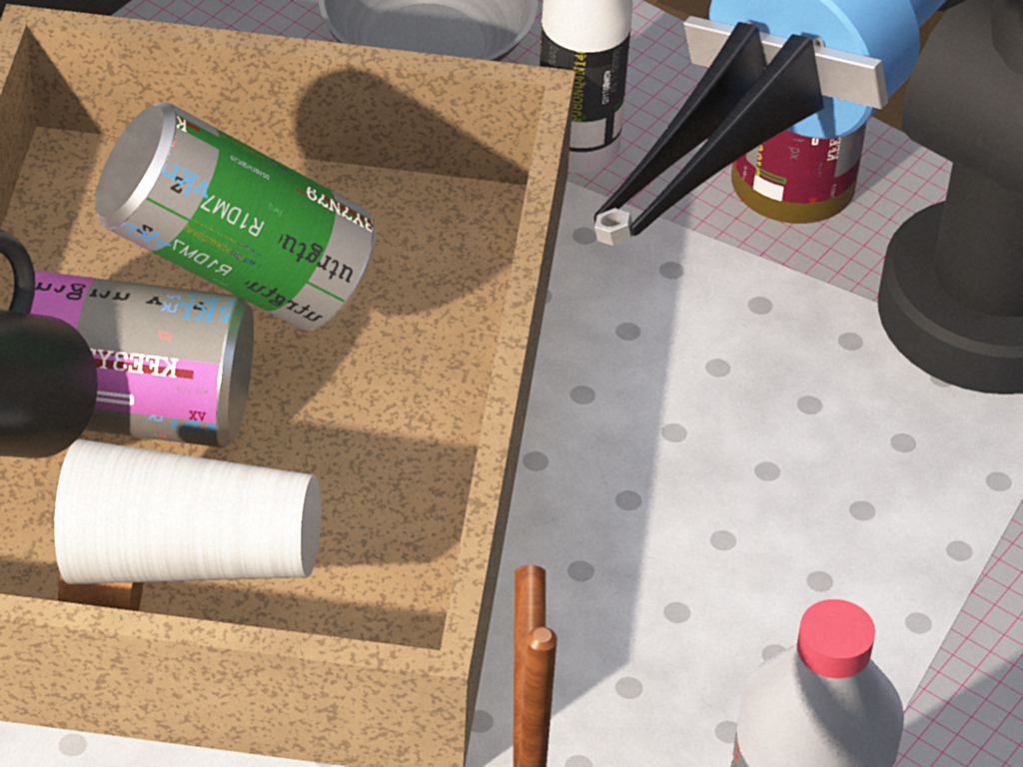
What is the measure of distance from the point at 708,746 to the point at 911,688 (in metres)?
0.102

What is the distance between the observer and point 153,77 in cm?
163.0

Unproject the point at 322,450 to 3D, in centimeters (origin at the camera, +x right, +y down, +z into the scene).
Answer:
(-9.3, 3.3, 151.7)

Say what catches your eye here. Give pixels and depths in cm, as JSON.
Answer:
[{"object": "bowl", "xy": [433, 25], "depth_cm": 173.6}]

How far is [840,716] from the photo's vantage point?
1241 mm

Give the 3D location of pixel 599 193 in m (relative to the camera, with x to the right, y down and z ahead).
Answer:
(0.047, -0.101, 1.654)

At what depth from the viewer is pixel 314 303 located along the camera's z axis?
1.478 meters

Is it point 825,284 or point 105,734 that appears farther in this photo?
point 825,284

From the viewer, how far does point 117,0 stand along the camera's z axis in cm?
188.2

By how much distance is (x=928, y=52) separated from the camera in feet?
4.832

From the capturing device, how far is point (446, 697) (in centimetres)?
134.7

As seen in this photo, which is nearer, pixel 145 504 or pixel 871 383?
pixel 145 504

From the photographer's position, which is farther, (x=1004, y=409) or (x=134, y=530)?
(x=1004, y=409)

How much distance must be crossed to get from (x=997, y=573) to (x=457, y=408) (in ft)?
0.907

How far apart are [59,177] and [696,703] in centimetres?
46.6

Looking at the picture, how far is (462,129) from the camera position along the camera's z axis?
162.8cm

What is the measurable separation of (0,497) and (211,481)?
0.161m

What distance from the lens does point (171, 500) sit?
53.90 inches
